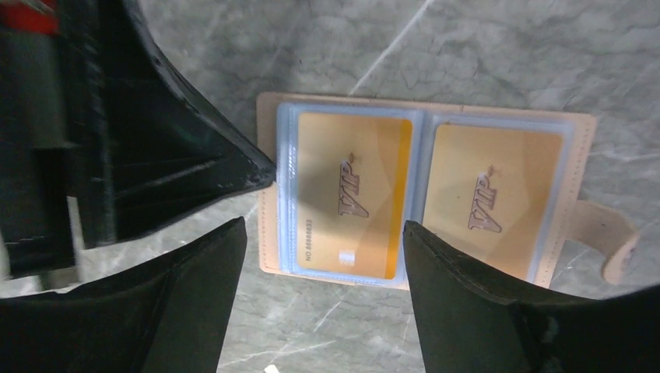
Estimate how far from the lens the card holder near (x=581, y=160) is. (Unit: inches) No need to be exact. 6 in
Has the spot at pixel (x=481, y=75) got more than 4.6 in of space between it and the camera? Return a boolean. true
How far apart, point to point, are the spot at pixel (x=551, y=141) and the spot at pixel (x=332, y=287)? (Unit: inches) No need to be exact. 6 in
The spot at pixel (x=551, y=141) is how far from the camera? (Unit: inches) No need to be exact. 6 in
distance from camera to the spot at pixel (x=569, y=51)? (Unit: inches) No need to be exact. 6 in
